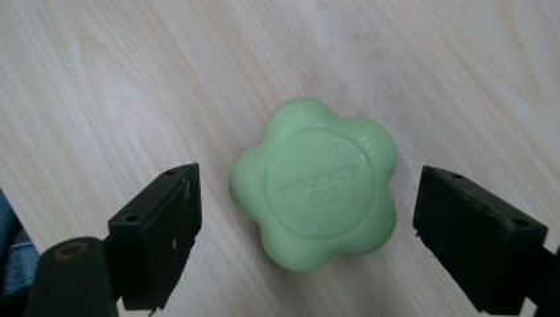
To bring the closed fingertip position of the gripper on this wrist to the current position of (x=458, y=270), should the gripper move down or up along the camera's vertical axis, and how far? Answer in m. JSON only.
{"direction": "down", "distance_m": 0.023}

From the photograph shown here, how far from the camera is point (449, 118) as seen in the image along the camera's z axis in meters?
0.138

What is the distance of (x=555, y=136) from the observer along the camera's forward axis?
0.452ft

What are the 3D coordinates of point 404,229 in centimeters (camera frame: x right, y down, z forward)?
(5.9, 3.4, 13.5)

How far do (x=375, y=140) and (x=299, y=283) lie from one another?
2.99 inches

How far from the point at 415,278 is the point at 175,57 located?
15.5 centimetres

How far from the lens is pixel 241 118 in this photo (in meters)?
0.137

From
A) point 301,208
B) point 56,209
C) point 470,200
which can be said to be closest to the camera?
point 470,200

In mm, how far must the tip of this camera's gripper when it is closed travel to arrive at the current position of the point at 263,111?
41

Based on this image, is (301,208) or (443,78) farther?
(443,78)

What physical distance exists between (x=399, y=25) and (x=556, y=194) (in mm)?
111

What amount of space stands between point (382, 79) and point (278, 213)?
3.36 inches

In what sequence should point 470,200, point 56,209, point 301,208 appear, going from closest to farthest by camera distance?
1. point 470,200
2. point 301,208
3. point 56,209

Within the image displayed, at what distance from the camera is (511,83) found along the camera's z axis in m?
0.139

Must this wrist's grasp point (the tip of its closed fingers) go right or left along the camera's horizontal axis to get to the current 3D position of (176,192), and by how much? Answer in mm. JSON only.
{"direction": "left", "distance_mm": 37}

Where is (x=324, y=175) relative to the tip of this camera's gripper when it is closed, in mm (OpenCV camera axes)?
(7, -1, -13)

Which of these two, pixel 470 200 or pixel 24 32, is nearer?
pixel 470 200

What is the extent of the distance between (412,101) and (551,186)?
0.255 ft

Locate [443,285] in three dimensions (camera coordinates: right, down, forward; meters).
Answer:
(0.077, 0.060, 0.134)

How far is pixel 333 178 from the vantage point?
100 millimetres

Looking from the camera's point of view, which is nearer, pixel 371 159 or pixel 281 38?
pixel 371 159

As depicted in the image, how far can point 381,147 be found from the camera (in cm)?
10.3

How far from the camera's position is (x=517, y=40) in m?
0.140

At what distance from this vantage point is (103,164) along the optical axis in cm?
13.6

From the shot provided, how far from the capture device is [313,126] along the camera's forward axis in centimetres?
10.2

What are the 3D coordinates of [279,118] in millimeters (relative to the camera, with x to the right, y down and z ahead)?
(0, -15, 105)
